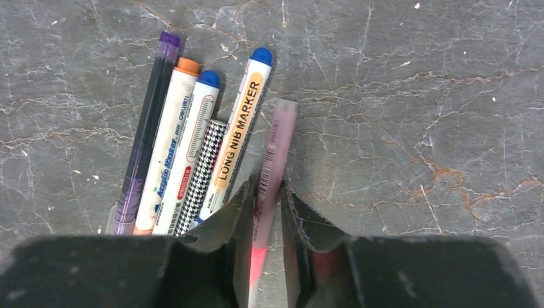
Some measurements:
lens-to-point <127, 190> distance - 15 cm
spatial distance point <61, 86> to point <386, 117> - 17 cm
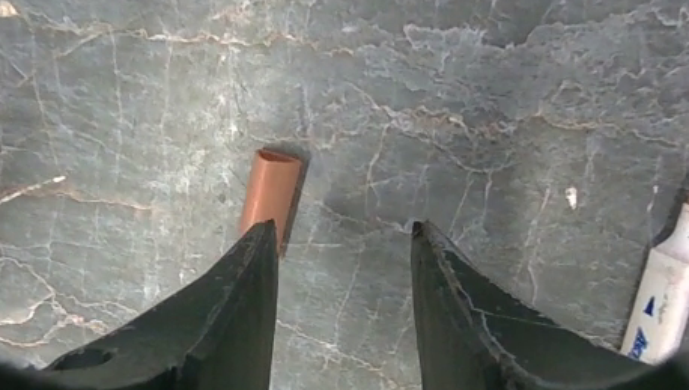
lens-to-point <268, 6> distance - 17 cm
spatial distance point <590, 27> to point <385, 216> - 7 cm
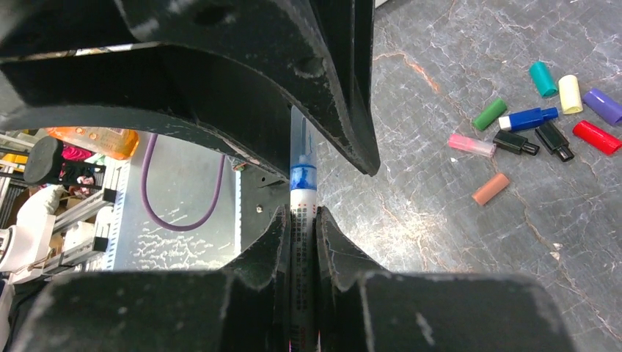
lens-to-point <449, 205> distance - 29 cm
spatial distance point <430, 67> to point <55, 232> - 93 cm
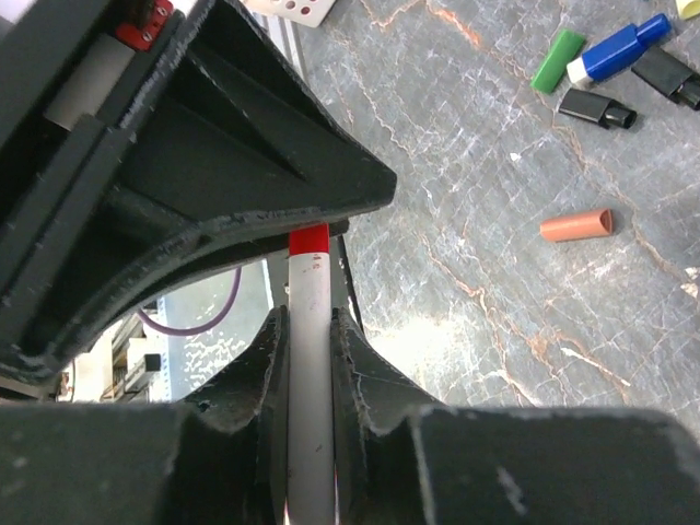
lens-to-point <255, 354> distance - 10 cm
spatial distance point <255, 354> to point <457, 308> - 22 cm
